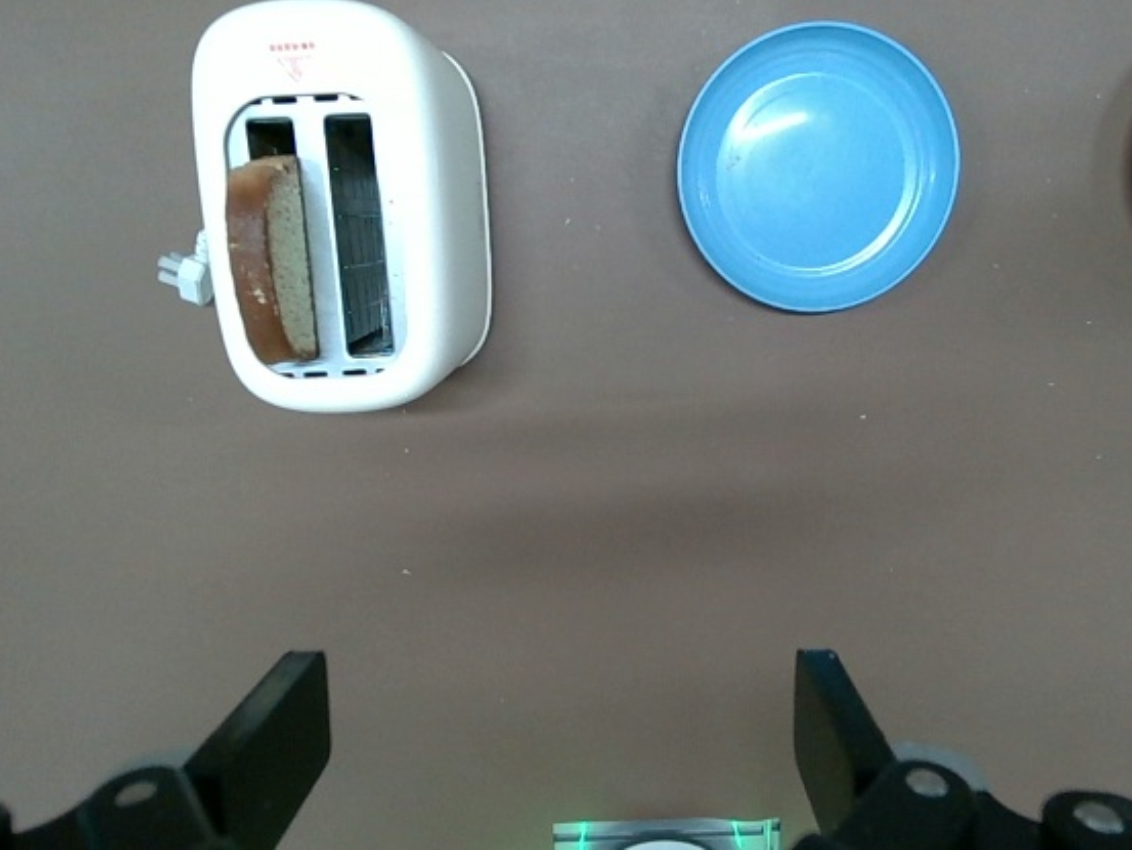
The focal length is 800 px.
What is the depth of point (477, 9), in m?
0.56
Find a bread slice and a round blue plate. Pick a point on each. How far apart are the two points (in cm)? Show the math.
Bread slice: pixel (265, 193), depth ≈ 37.6 cm
Round blue plate: pixel (819, 142), depth ≈ 56.6 cm
Gap in the image plane ≈ 32.3 cm
Depth gap = 56.6 - 37.6 = 19.0 cm
Straight-line distance = √(gap in the image plane² + depth gap²) = √(32.3² + 19.0²) = 37.5 cm
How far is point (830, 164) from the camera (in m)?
0.57
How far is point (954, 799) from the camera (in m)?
0.10
